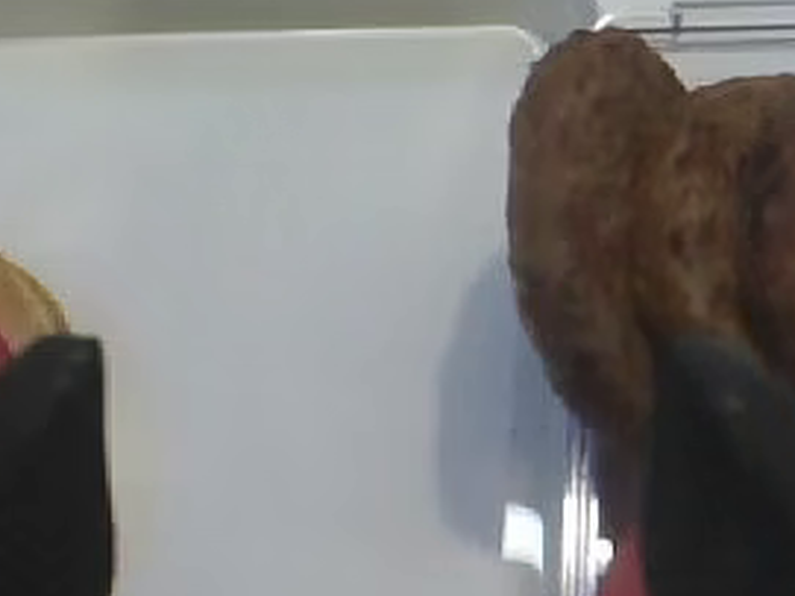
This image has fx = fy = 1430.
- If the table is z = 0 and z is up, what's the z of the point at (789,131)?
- It's 60 mm up.
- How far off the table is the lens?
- The camera is at 318 mm.
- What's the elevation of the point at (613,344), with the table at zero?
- It's 67 mm up.
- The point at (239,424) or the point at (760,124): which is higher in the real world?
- The point at (760,124) is higher.
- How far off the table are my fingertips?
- The drop is 202 mm.
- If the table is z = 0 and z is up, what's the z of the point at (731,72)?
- It's 46 mm up.
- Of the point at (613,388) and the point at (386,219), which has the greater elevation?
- It's the point at (613,388).
